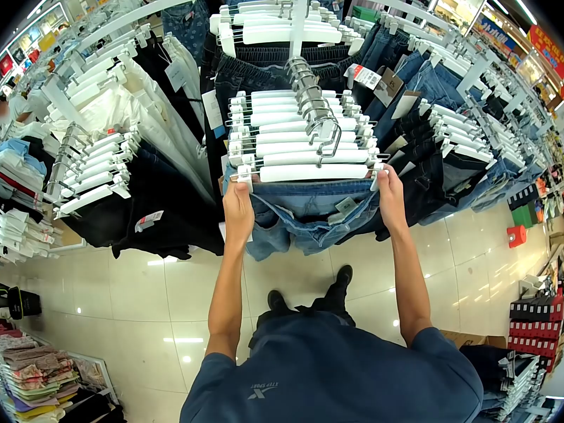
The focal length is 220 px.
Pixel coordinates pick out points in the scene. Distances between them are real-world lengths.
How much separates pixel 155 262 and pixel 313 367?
5.350ft

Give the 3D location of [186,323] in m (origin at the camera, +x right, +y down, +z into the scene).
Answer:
(-0.686, 0.790, 1.293)

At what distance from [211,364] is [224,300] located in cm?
13.1

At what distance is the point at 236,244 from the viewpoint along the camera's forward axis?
14.83 inches

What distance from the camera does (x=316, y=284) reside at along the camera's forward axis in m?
1.432

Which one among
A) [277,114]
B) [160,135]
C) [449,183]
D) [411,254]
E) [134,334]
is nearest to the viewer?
[411,254]

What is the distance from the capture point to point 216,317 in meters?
0.381

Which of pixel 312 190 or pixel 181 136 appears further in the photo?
pixel 181 136

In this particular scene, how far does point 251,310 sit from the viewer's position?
1.355 metres

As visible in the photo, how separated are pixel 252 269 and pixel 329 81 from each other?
1.327 m

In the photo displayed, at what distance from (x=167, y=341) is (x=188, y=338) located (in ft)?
0.556

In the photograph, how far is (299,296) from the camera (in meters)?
1.378

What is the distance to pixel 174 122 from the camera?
24.03 inches

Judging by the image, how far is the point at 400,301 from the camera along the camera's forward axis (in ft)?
1.253

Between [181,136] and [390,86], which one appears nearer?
[390,86]

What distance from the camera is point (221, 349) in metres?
0.327

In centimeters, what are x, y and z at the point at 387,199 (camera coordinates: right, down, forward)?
(19.8, -2.5, 37.4)

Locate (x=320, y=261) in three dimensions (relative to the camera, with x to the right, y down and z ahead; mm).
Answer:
(276, 349, 1490)

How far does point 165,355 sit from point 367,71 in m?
1.948

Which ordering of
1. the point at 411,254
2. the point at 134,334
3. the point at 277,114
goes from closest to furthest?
the point at 411,254
the point at 277,114
the point at 134,334

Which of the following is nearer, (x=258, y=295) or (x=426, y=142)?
(x=426, y=142)

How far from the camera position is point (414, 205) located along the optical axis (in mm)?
770

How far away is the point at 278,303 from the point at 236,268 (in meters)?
1.047
